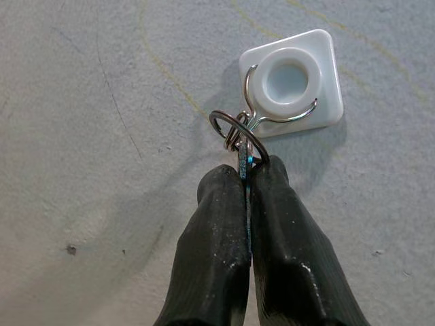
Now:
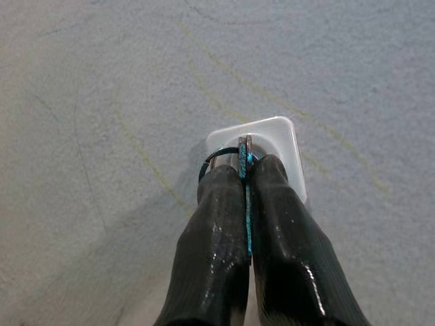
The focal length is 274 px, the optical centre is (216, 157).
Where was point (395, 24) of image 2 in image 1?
out of view
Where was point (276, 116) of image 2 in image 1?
[313, 30]
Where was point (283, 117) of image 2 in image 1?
[321, 30]
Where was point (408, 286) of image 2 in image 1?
out of view
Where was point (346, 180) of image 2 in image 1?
[384, 92]
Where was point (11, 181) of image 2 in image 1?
[40, 117]
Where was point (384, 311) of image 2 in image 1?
[414, 211]
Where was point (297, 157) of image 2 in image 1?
[335, 71]
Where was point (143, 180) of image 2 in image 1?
[174, 106]
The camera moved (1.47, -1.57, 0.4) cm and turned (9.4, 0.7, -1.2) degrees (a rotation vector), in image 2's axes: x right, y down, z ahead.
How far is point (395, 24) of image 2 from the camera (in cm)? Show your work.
Same point in image 1: out of view, so can't triangulate
Depth by eye ≈ 10.8 cm
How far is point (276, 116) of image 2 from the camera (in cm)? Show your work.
Same point in image 1: (313, 30)
Lens distortion: small
Corrected for the turn = (313, 30) rotated by (-9.4, -0.7, 1.2) degrees = (306, 83)
Shift in y = 83 - 116 = -33 px
Pixels from centre = 83 - 157 = -74 px
Depth = (focal length · move down - pixels from centre · move ahead) / shift = (274 · (-1.57) - (-74) · 0.4) / (-33) = (-430.18 - (-29.6)) / (-33) = -400.58 / (-33) = 12.1 cm
